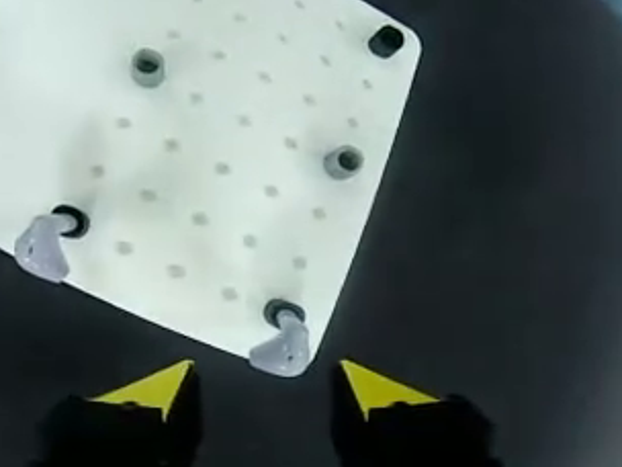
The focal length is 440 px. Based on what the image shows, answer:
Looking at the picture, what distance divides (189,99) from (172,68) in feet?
0.046

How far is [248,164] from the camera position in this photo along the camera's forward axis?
6.11 inches

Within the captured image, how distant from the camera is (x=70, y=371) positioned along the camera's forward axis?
0.438 ft

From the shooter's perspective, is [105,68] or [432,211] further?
[432,211]

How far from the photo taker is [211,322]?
148 mm

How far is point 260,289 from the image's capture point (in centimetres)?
15.5

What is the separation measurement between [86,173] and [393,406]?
121 millimetres

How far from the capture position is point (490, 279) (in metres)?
0.200

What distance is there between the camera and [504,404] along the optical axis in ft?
0.666

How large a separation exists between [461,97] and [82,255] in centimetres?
18.2

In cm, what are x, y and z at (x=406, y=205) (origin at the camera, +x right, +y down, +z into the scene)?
(4.1, -1.2, 18.4)

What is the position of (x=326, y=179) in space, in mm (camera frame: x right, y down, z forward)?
(6, -21, 166)

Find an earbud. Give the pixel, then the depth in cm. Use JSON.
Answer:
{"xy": [279, 345], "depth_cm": 12.4}

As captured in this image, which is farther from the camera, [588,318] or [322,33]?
[588,318]

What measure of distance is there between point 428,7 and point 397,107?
0.225 feet

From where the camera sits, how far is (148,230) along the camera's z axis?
0.465 feet

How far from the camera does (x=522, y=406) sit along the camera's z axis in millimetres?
209

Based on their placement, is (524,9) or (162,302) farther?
(524,9)
